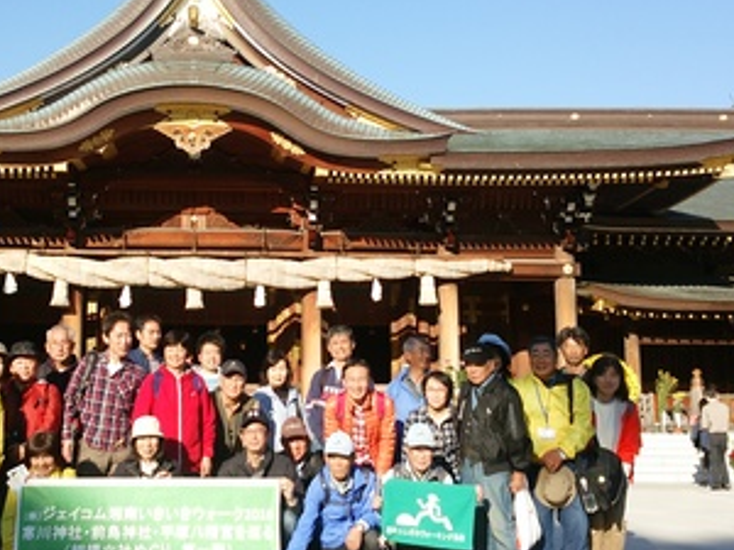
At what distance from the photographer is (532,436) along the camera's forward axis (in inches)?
249

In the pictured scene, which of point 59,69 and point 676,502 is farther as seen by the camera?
point 59,69

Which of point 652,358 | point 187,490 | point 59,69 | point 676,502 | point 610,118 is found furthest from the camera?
point 610,118

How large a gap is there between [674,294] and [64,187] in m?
11.0

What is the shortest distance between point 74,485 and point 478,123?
1921 cm

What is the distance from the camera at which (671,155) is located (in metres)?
15.0

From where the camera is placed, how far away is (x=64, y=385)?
6.88m

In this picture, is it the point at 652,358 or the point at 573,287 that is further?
the point at 652,358

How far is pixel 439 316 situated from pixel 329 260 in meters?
2.21

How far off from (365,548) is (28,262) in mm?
9933

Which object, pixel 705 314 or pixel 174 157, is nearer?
pixel 174 157

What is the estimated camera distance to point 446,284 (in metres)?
15.8

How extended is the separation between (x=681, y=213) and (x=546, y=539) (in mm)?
13637

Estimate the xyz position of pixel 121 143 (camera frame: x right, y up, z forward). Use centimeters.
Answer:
(-381, 205, 1420)

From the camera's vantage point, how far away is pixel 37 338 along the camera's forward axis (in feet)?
56.5

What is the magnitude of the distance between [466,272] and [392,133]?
2615 mm

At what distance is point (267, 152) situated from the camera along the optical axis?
14.9 meters

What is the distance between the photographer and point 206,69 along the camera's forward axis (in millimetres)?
14205

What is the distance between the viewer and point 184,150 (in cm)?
1383

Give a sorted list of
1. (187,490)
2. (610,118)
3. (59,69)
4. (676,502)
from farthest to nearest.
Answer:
(610,118) → (59,69) → (676,502) → (187,490)

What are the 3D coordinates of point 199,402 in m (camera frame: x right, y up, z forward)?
(-1.18, -0.90, 6.53)

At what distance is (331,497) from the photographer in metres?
6.07

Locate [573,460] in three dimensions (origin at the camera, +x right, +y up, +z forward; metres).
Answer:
(1.36, -1.23, 6.38)
